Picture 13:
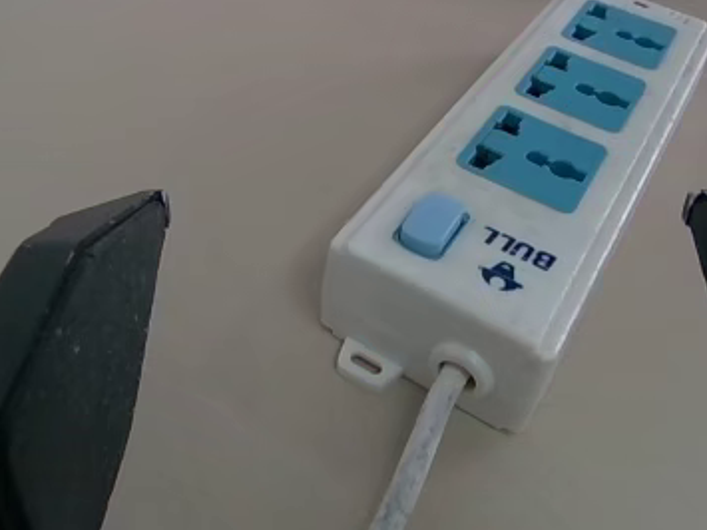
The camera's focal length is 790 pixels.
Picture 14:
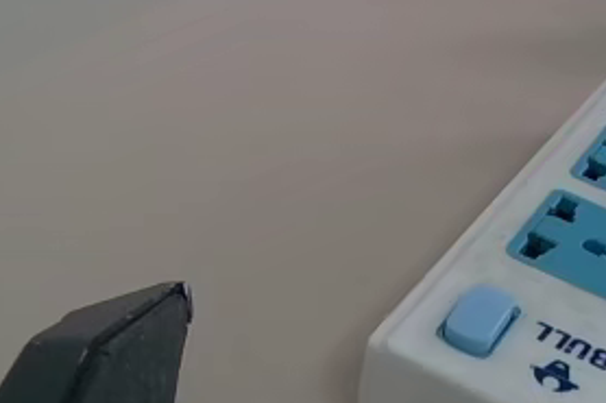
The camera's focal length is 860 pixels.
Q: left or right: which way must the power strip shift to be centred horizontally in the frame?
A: Left
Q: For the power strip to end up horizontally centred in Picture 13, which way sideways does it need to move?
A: Left
